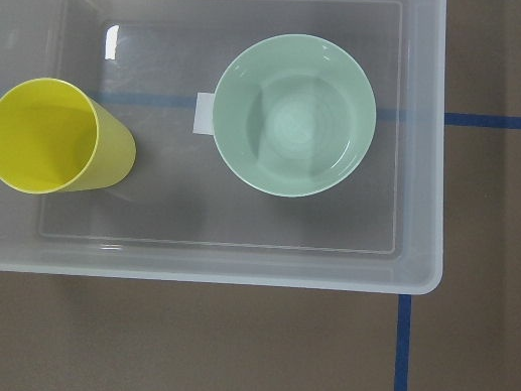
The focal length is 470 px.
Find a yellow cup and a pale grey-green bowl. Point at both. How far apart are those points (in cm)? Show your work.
Yellow cup: pixel (56, 135), depth ≈ 36.5 cm
Pale grey-green bowl: pixel (296, 116), depth ≈ 38.7 cm
Difference across the image ≈ 18.6 cm
Depth difference = 38.7 − 36.5 = 2.2 cm
Straight-line distance = √(difference across the image² + depth difference²) = √(18.6² + 2.2²) = 18.7 cm
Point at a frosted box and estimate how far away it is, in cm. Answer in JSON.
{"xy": [422, 228], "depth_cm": 30.8}
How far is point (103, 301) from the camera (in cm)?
37.6
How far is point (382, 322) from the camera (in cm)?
36.6
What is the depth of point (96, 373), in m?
0.37
